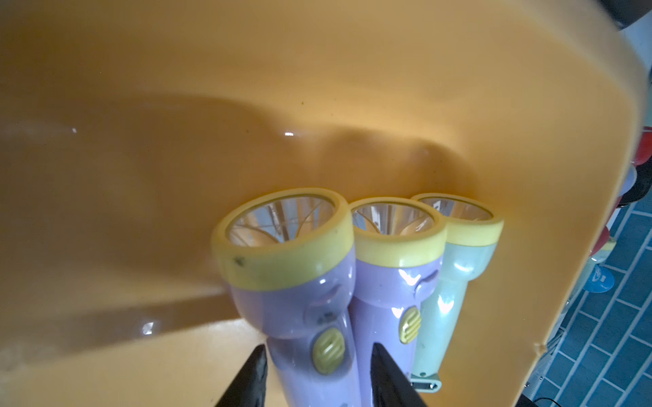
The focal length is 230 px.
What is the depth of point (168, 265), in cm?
8.6
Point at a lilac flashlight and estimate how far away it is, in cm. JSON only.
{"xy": [284, 252], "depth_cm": 5.9}
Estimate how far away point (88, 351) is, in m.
0.082
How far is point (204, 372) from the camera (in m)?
0.108
